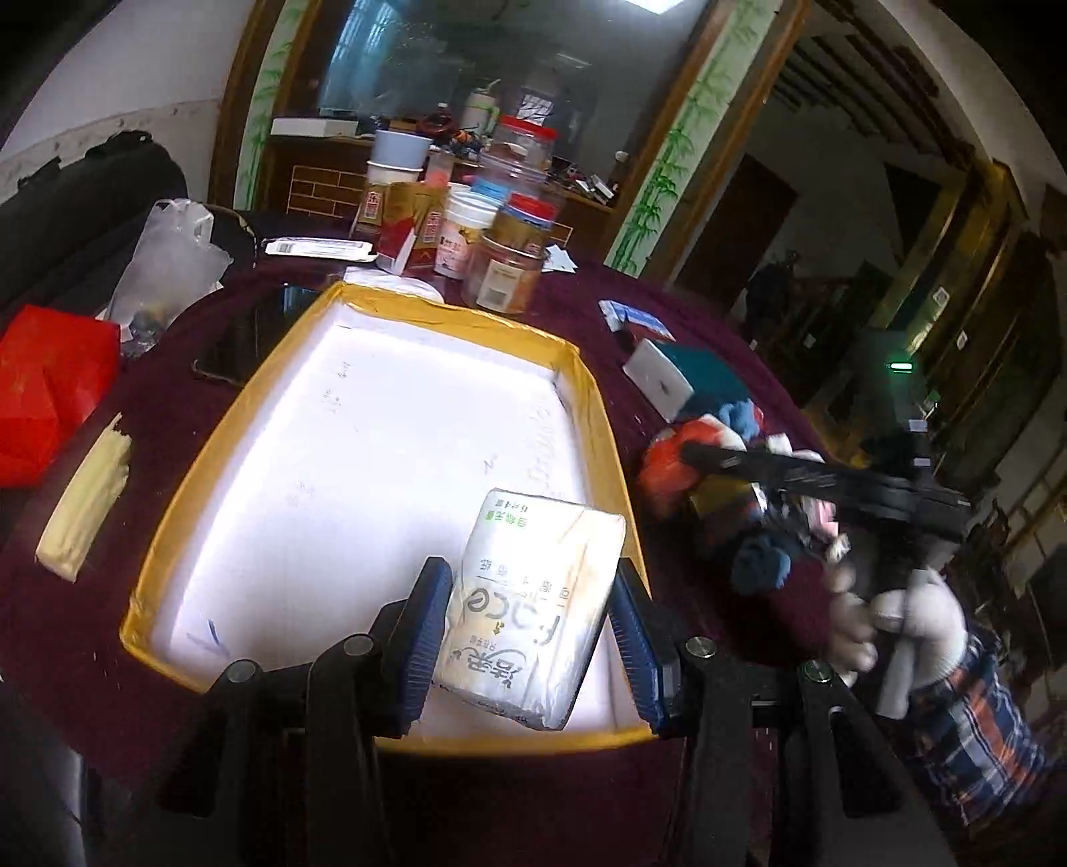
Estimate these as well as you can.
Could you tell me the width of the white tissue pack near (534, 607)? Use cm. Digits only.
4.2
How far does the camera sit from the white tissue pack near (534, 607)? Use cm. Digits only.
10.0
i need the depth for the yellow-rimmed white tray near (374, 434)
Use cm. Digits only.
25.4
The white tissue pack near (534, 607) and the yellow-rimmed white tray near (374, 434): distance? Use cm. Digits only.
19.2
